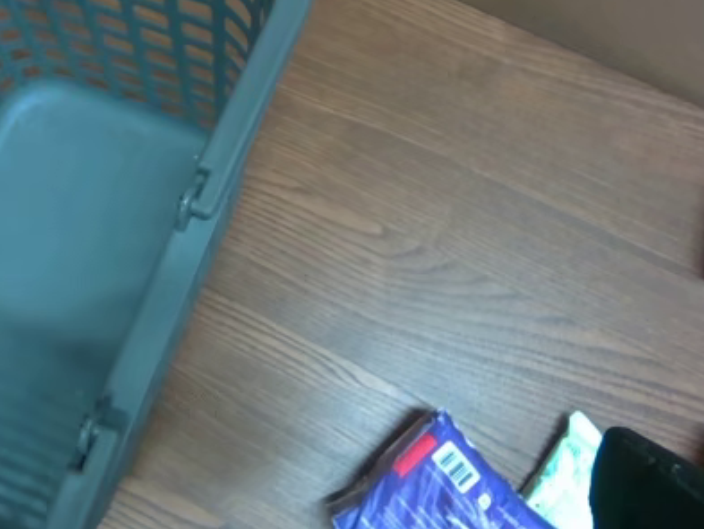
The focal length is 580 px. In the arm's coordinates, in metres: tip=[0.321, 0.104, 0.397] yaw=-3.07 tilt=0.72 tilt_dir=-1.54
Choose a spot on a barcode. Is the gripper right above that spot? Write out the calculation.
Barcode: at (448, 458)
Spot straight below the gripper: (256, 421)
Gap right in the image ≈ 0.140 m
Gap up in the image ≈ -0.023 m
Image right, in the arm's axes = (cos(yaw), sin(yaw)) = (cos(-3.07), sin(-3.07)) = (-0.997, -0.072)
Image up, in the arm's axes = (-sin(yaw), cos(yaw)) = (0.072, -0.997)
Move = gap right × image right + gap up × image up = 0.140 × (-0.997, -0.072) + (-0.023) × (0.072, -0.997) = (-0.141, 0.013) m
Goal = tip + move = (0.321, 0.104) + (-0.141, 0.013) = (0.180, 0.117) m
Distance to move = √((-0.141)² + 0.013²) = 0.142 m
Lined up (within 0.02 m)? 0.142 ≥ 0.02, so no
